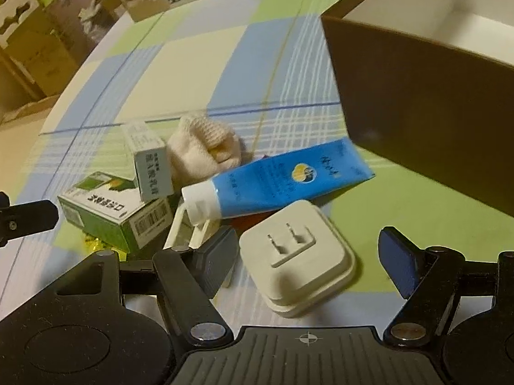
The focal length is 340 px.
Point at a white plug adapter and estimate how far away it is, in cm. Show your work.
Pixel: (297, 257)
Edges: (254, 285), (338, 231)
Apparent size = sqrt((338 - 254)^2 + (285 - 231)^2) = 100 px
True size ≈ 6.2 cm
Distance from the camera = focal length * true size / apparent size = 340 * 6.2 / 100 = 21.1 cm
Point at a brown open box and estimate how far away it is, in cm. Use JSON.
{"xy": [513, 127], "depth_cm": 15.6}
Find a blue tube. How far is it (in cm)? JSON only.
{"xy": [281, 184], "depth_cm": 24.5}
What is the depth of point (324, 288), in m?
0.20
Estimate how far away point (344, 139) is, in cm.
28.5
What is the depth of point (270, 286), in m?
0.19
